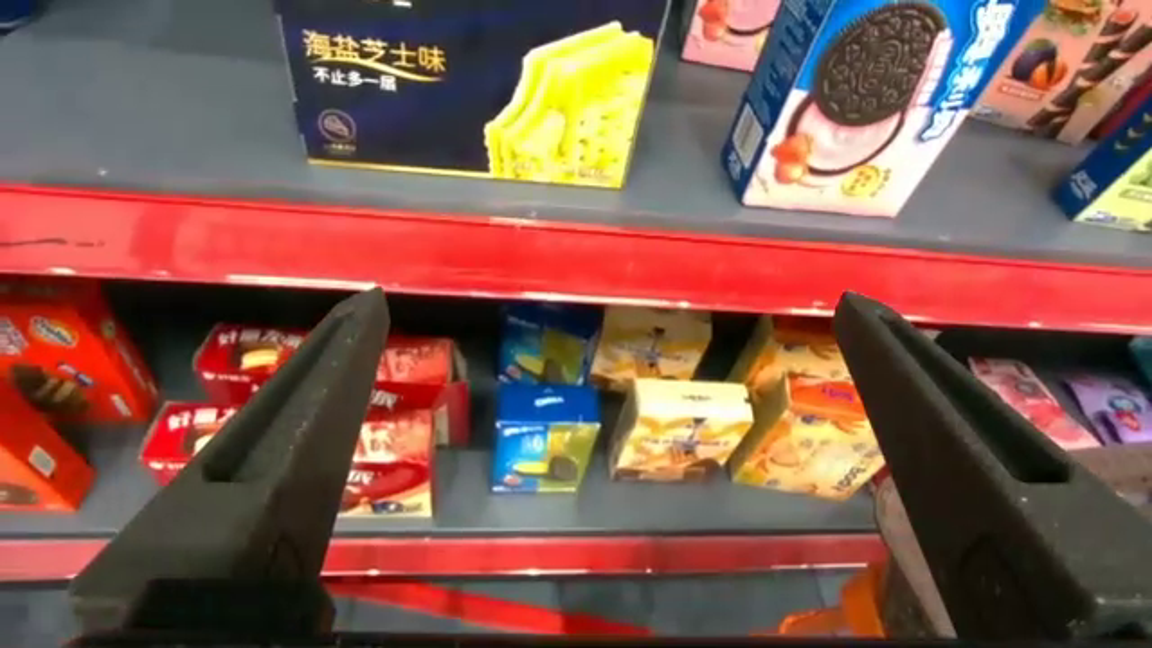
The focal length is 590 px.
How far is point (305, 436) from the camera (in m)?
0.083
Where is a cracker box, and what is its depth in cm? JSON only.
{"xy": [470, 89], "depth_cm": 24.2}
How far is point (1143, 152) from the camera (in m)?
0.307
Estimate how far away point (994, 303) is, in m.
0.316
